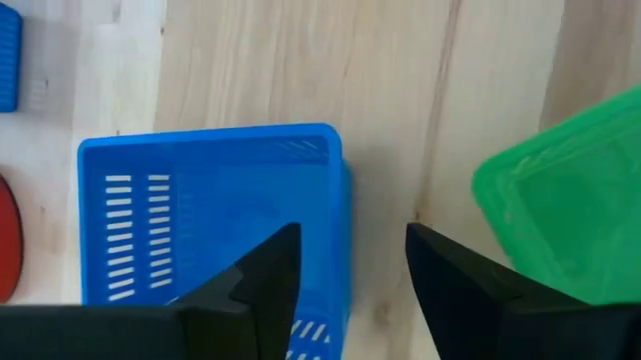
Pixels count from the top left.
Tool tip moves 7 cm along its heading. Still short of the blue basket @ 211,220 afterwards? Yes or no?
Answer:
yes
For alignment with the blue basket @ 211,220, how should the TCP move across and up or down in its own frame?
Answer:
The gripper should go 0.084 m left and 0.041 m down.
